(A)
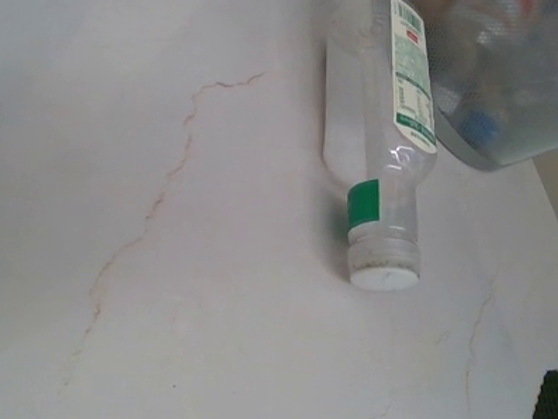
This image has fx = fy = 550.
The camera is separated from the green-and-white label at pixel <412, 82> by 35 centimetres.
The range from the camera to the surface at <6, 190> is 22 centimetres.
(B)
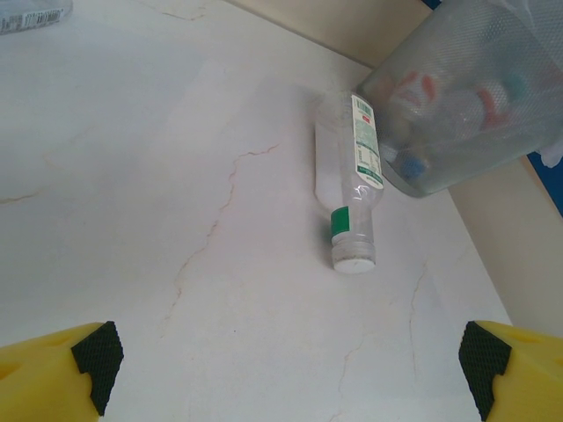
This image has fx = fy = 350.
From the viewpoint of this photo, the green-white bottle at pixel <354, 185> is 34 centimetres away.
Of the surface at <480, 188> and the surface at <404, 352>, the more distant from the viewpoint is the surface at <480, 188>.
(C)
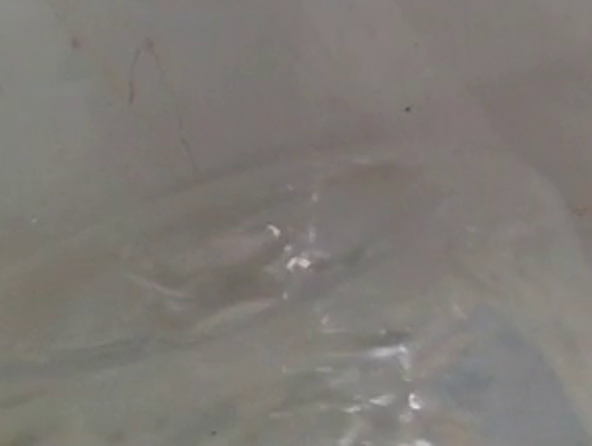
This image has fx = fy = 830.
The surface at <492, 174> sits 10 centimetres from the camera.
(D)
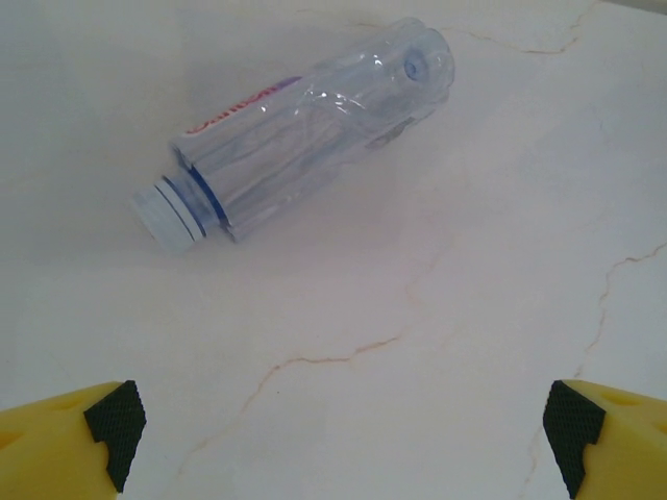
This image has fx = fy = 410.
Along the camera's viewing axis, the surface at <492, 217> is 26 centimetres out.
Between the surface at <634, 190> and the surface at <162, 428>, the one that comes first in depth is the surface at <162, 428>.
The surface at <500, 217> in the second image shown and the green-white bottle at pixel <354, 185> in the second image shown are 42 centimetres apart.
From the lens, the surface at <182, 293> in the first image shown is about 26 centimetres away.
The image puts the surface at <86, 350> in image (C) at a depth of 10 centimetres.
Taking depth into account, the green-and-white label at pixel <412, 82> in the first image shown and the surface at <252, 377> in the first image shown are 21 centimetres apart.
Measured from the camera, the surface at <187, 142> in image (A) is 29 centimetres away.
